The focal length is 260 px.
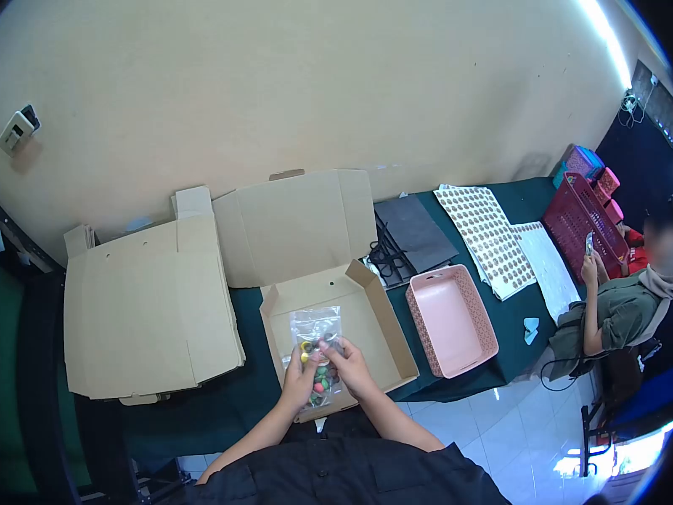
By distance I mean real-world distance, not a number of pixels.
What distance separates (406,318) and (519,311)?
476 millimetres

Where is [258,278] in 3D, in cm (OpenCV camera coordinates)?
(-22.8, 7.6, 73.6)

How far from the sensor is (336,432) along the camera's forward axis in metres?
0.408

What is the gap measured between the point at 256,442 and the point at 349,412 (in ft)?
0.728

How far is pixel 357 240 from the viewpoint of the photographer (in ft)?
2.690

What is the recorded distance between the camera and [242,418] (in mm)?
518

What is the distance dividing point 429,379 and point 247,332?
54.8cm

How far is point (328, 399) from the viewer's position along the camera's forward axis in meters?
0.587

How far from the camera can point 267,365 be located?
617 millimetres

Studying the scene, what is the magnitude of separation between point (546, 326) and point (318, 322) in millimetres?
946

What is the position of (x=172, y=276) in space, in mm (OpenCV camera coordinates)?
(-357, 52, 480)

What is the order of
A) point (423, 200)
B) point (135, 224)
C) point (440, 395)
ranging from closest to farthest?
point (135, 224) → point (440, 395) → point (423, 200)

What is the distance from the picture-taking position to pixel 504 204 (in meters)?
1.105

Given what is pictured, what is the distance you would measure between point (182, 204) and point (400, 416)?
0.684 m

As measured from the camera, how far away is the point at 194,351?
40.8 centimetres

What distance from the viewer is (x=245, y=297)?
0.715 meters

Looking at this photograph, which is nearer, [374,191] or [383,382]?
[383,382]

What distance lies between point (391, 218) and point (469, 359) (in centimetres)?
53.9

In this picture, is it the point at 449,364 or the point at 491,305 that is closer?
the point at 449,364

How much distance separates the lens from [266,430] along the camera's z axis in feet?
1.162

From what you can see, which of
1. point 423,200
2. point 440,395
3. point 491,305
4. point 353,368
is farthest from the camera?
point 423,200

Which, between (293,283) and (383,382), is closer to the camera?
(383,382)

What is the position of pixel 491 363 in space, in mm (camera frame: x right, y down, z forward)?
(499, 345, 656)
